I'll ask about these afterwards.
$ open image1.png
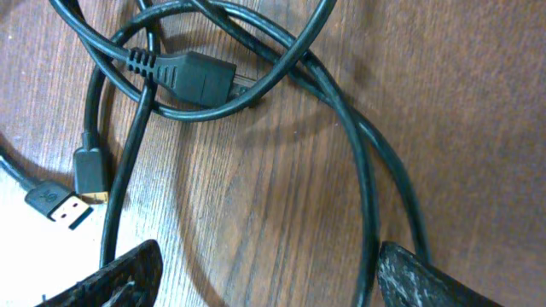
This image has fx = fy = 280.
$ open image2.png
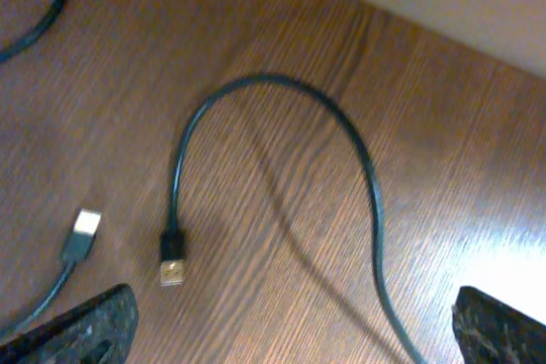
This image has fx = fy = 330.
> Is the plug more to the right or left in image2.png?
left
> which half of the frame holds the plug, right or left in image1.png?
left
